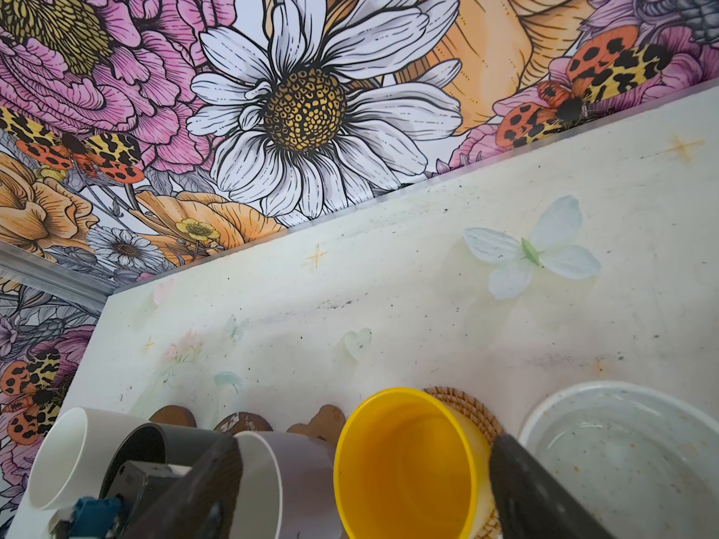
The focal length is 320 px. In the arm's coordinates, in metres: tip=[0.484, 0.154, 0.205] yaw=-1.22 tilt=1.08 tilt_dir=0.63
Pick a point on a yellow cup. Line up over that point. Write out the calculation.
Yellow cup: pixel (419, 488)
Spot straight below the gripper: (480, 466)
Error right in the image ≈ -0.043 m
Error up in the image ≈ -0.013 m
Image right, in the arm's axes = (cos(yaw), sin(yaw)) = (cos(-1.22), sin(-1.22)) = (0.344, -0.939)
Image up, in the arm's axes = (-sin(yaw), cos(yaw)) = (0.939, 0.344)
Move = error right × image right + error up × image up = -0.043 × (0.344, -0.939) + (-0.013) × (0.939, 0.344) = (-0.027, 0.036) m
New position = tip + move = (0.484, 0.154) + (-0.027, 0.036) = (0.457, 0.190) m
Length of the move = √((-0.027)² + 0.036²) = 0.045 m
Lined up to begin with (within 0.02 m)? 0.045 ≥ 0.02, so no
